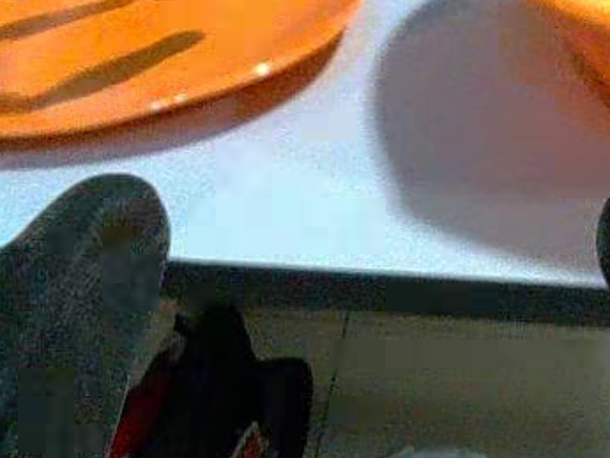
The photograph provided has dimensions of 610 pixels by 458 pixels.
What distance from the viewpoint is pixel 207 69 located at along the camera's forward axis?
27.3 cm

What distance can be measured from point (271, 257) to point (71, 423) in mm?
118

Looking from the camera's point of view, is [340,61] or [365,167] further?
[340,61]

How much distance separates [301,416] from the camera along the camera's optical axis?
2.883ft

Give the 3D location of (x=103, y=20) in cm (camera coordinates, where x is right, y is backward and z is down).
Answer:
(-8.8, -31.1, -9.2)

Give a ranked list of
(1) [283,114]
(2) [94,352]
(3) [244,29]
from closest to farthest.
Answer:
1. (2) [94,352]
2. (1) [283,114]
3. (3) [244,29]

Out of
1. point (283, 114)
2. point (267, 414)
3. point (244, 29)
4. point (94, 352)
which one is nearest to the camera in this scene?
point (94, 352)

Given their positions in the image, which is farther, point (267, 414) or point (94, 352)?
point (267, 414)

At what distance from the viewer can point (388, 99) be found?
0.241 meters

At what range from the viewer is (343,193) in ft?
0.680

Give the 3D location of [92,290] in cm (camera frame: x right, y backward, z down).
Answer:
(-2.2, -7.7, 0.6)

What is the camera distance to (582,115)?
21.7 centimetres

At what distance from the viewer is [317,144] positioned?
227mm

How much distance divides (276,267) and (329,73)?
9.8cm

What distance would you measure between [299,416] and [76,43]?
2.153 feet

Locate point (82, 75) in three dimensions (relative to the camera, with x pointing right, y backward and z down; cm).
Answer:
(-8.7, -28.0, -6.1)

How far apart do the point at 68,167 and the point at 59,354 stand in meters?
0.175

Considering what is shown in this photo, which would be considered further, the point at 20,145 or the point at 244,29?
the point at 244,29

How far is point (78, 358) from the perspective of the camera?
74 millimetres

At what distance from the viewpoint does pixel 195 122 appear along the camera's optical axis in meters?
0.246

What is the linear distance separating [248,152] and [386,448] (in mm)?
778

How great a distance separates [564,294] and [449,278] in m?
0.027

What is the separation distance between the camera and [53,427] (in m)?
0.070
